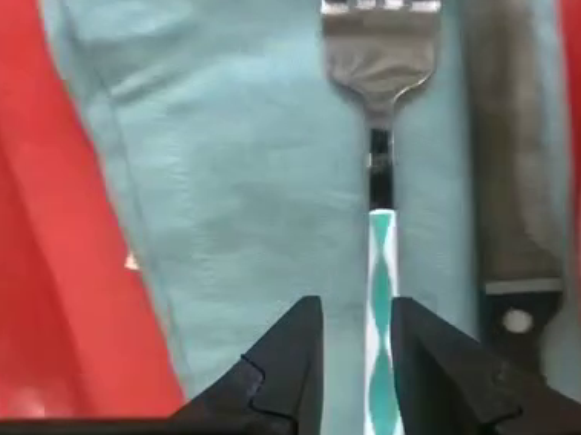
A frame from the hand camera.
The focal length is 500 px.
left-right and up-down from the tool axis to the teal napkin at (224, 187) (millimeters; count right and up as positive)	(-36, 21)
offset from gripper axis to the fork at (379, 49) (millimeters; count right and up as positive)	(6, 57)
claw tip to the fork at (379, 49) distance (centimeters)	7.0
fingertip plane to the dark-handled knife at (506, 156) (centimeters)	2.9
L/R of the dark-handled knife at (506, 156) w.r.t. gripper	right
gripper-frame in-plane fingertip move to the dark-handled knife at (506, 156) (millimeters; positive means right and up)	(38, 31)
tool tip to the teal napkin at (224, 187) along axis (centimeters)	3.8
